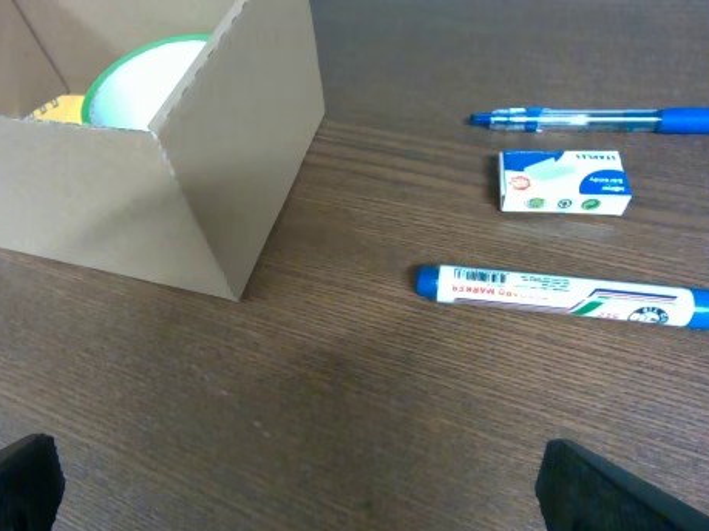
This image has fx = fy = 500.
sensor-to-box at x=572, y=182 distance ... 223 millimetres
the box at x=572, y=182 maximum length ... 53 millimetres
